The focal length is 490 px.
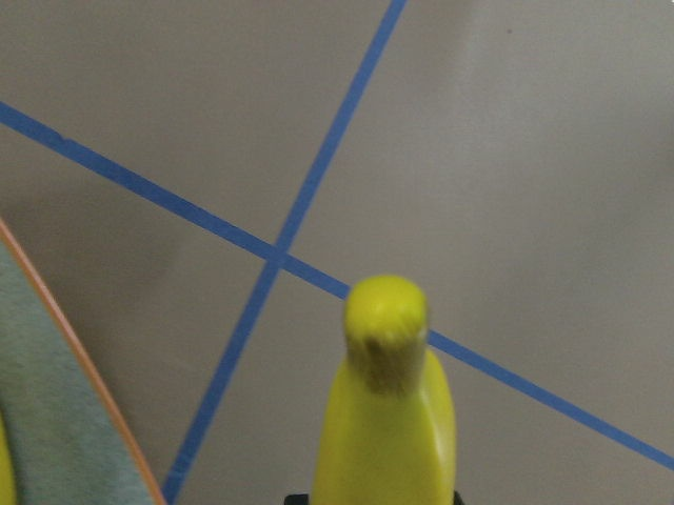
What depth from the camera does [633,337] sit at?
355 millimetres

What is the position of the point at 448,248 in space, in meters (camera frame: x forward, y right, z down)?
(0.320, 0.073, -0.004)

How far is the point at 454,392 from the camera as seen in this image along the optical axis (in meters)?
0.313

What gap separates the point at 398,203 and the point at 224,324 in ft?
0.430

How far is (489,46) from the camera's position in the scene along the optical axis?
34.2 cm

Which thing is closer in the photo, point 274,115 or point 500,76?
point 274,115

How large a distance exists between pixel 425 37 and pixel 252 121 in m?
0.134

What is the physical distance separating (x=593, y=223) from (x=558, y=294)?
2.37 inches

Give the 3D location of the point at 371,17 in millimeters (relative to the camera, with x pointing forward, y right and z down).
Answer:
(320, 22, -155)

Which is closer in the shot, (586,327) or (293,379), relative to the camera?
(293,379)

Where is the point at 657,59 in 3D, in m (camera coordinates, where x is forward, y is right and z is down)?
(0.383, 0.253, -0.154)

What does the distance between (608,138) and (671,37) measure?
0.114 m

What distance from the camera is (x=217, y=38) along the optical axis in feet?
0.955

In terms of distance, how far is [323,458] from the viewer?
0.424 feet

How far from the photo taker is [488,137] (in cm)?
33.5

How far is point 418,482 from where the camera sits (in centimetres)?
11.6

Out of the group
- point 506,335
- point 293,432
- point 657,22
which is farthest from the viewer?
point 657,22

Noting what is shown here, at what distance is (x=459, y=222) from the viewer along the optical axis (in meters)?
0.324

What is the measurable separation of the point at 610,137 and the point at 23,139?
38.6cm

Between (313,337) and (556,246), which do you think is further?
(556,246)

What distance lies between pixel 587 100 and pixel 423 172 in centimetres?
14.7

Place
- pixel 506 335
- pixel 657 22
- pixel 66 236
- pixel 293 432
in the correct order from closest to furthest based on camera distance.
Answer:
pixel 66 236, pixel 293 432, pixel 506 335, pixel 657 22

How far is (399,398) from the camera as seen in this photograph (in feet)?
0.368
